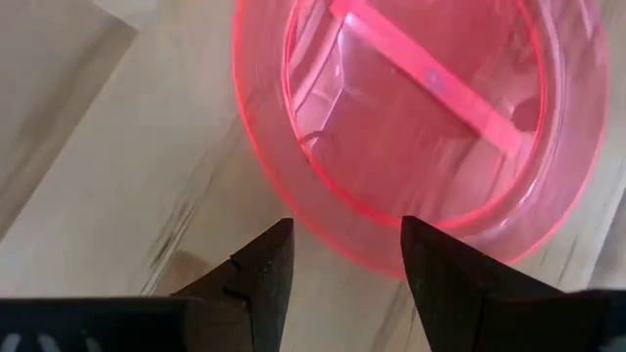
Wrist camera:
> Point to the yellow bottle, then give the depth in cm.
yellow bottle not found
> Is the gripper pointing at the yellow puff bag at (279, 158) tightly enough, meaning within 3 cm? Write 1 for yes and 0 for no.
can't see any yellow puff bag
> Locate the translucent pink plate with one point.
(421, 117)
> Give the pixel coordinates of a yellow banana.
not in the image
